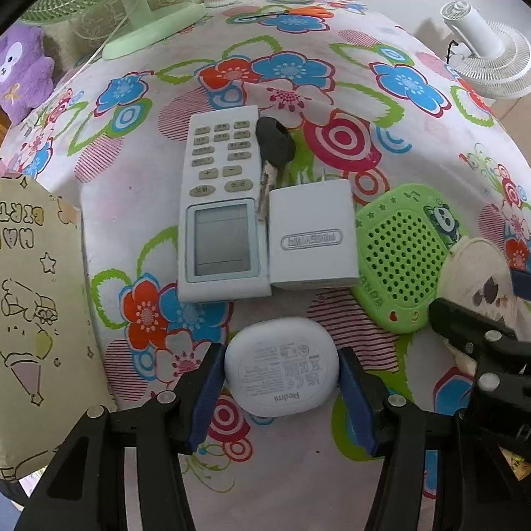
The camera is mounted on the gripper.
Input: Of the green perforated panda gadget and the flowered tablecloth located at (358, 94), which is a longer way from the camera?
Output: The flowered tablecloth
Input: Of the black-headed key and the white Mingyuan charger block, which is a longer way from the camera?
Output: The black-headed key
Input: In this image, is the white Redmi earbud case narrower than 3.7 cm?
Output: No
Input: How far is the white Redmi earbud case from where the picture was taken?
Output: 10.3 cm
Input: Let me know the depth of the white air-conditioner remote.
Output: 11.7 cm
